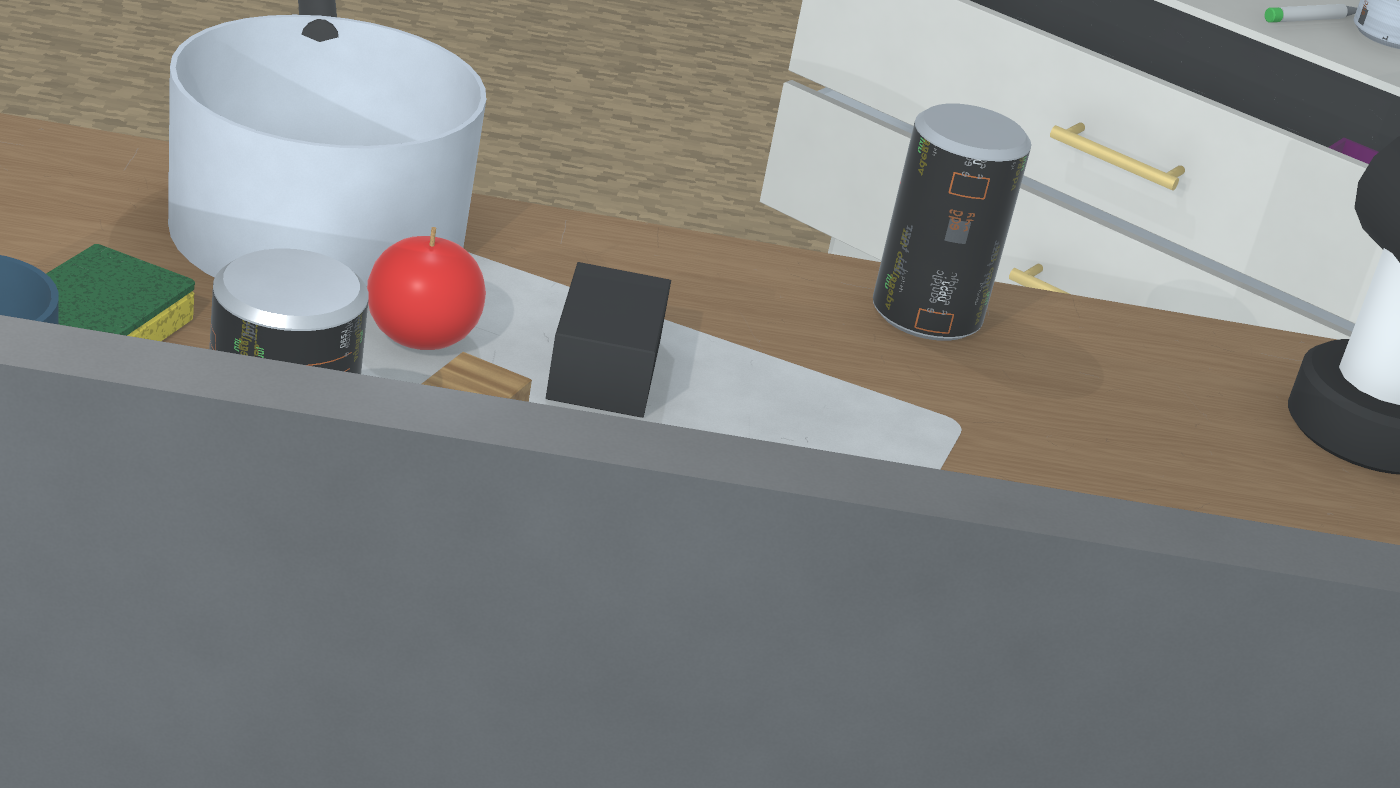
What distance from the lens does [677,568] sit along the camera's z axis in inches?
19.44

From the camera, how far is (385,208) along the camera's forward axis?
3.695 feet

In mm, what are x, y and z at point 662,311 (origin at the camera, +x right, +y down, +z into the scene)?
(-20, -43, 1120)

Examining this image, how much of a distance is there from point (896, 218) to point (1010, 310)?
0.109 metres

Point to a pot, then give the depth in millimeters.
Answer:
[325, 103], 1260 millimeters

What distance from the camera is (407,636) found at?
0.507 meters

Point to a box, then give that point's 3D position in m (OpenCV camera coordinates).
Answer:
(608, 340), at (-0.046, -0.027, 1.086)

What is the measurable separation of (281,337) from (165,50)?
2.260 m

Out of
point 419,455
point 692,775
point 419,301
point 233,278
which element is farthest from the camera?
point 419,301

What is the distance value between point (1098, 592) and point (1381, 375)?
74.3cm

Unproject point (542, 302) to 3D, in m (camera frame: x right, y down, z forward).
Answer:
(-0.087, -0.051, 1.189)

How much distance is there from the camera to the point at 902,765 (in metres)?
0.521

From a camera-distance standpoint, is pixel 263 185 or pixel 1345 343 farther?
pixel 1345 343

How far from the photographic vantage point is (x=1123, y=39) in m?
2.042

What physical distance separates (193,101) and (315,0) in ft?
0.519

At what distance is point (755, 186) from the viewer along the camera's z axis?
2977 millimetres

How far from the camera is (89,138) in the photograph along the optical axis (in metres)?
1.265

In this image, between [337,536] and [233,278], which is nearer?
[337,536]

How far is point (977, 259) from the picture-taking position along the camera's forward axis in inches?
47.24
